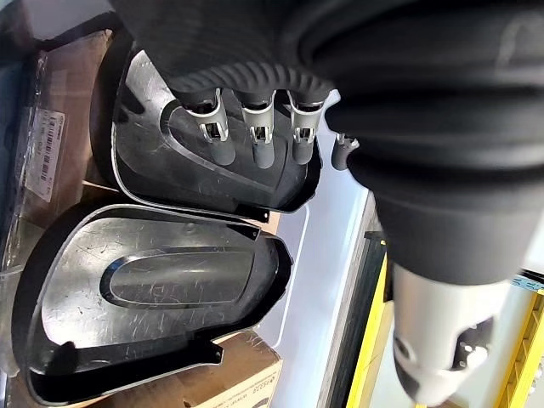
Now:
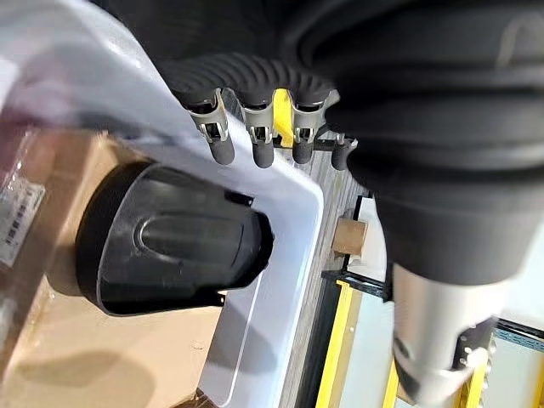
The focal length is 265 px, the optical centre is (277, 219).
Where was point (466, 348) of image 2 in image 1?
on the gripper
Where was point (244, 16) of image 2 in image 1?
on the gripper
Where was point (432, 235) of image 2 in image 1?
on the gripper
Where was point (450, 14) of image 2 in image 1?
on the gripper
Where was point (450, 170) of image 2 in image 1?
on the gripper
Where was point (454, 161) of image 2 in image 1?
on the gripper
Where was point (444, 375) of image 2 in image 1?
on the gripper
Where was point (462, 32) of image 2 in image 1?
on the gripper
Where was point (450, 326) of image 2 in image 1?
on the gripper
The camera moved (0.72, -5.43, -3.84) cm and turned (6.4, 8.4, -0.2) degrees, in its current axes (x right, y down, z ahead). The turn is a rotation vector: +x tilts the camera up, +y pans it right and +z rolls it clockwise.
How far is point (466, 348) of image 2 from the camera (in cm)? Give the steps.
In image 1: it moves with the camera, so can't triangulate
Estimated depth ≈ 6.4 cm
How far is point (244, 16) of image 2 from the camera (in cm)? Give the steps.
In image 1: it moves with the camera, so can't triangulate
Estimated depth ≈ 5.8 cm
